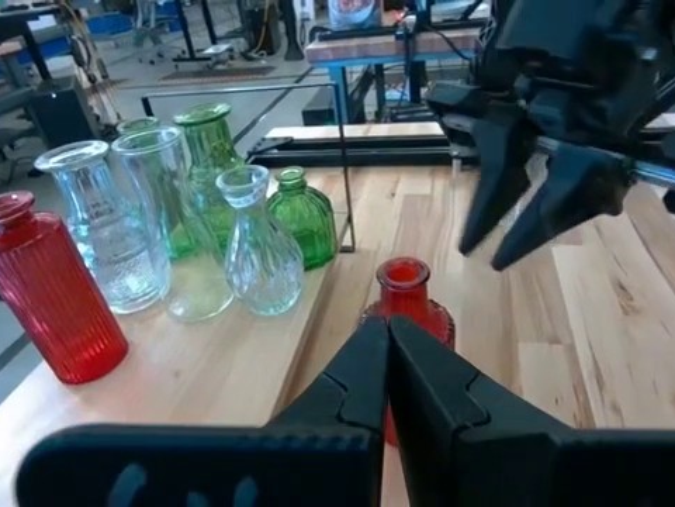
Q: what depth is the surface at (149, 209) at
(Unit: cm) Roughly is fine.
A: Around 35 cm.
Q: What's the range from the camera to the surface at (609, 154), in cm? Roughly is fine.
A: It's roughly 23 cm from the lens.
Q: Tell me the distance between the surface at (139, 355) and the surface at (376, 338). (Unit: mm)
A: Somewhere around 304 mm.
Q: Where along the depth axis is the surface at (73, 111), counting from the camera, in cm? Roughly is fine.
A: Approximately 328 cm.
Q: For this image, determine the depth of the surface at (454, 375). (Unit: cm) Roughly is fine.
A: I'd estimate 7 cm.
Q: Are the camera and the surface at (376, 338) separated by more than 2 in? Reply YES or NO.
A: YES
